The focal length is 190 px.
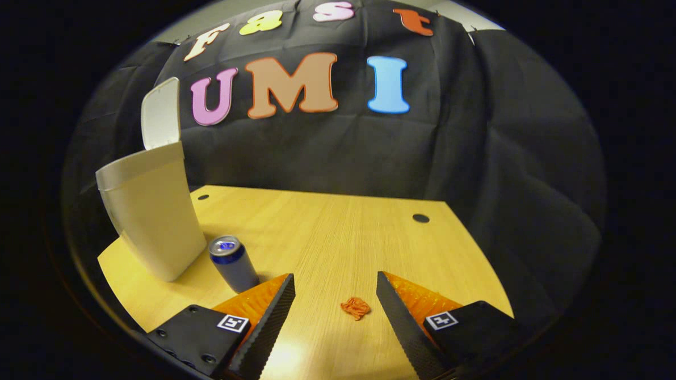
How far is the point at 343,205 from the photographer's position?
0.618 m

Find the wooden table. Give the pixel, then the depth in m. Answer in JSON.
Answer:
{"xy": [336, 228], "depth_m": 0.475}

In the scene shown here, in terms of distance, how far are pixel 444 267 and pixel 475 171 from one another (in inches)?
25.63

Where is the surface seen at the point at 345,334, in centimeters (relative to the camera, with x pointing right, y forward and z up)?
(1.4, 18.8, -23.0)

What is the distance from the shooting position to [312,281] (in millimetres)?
293

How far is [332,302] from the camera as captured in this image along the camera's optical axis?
247 mm

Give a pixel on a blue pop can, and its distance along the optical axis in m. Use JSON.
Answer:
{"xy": [233, 264], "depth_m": 0.208}

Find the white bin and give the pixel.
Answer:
[149, 216]

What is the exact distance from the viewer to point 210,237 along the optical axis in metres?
0.390

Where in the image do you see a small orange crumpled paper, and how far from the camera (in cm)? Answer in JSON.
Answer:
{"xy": [355, 308], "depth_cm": 23.2}

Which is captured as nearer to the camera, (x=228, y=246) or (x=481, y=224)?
(x=228, y=246)

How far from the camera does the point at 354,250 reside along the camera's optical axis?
38.6 cm

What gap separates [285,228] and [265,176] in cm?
40.6

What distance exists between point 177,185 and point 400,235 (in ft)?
1.751

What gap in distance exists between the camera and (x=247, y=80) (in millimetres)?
608

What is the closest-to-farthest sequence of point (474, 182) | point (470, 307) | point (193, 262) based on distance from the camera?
point (470, 307)
point (193, 262)
point (474, 182)

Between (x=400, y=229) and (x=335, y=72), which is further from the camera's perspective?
(x=335, y=72)

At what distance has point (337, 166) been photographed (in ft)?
2.441

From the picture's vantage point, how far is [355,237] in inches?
17.12

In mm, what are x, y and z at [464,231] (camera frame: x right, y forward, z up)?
(388, 462, -126)

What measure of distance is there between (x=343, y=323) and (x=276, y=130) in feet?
2.461
